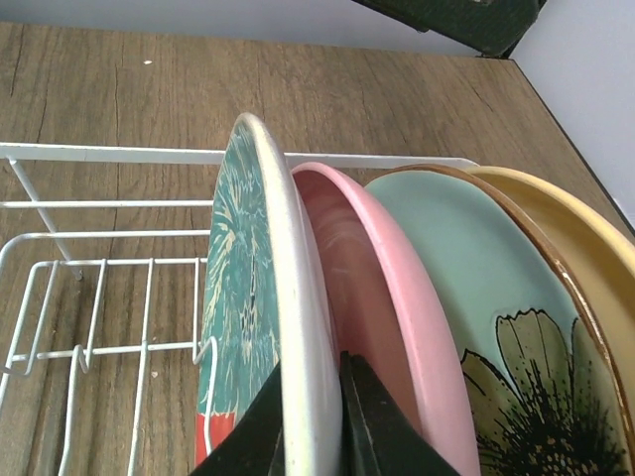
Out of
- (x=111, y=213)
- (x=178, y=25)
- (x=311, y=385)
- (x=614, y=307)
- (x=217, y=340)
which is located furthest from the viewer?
(x=178, y=25)

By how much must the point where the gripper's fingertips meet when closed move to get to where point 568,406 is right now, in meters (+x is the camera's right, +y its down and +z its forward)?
(0.066, 0.011, 0.008)

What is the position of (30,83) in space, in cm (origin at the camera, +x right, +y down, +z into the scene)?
(-26.8, -14.5, 36.0)

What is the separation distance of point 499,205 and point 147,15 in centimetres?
51.4

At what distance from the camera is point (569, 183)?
1.452 ft

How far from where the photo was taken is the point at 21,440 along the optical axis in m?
0.22

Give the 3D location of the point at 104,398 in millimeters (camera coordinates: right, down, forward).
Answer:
(-132, 100, 239)

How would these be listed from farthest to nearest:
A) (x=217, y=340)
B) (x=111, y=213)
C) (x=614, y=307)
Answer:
(x=111, y=213) → (x=217, y=340) → (x=614, y=307)

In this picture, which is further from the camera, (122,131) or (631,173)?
(631,173)

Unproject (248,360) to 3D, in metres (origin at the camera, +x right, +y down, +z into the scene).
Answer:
(-0.030, 0.055, 0.175)

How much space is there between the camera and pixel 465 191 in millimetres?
133

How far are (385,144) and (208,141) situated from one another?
18.2 centimetres

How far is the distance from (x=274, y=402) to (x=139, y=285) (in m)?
0.24

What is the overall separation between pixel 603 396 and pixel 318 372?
0.07 metres

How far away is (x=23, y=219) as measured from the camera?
0.29 metres

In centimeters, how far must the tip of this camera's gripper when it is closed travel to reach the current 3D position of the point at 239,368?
10.1

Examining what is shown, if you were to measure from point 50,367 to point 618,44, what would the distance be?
0.65 m

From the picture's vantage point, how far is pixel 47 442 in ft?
0.73

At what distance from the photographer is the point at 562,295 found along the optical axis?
10.3 centimetres

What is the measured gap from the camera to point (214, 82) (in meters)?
0.41

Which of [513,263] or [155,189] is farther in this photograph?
[155,189]

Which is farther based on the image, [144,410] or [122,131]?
[122,131]

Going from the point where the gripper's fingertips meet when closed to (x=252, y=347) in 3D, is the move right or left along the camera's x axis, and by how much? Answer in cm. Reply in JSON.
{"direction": "left", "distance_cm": 2.9}

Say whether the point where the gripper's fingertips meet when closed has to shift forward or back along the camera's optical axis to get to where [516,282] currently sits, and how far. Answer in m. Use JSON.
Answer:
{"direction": "forward", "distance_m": 0.025}

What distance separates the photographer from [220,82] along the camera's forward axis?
41.3 cm

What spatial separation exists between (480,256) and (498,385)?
0.139 ft

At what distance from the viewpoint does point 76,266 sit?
28.0 cm
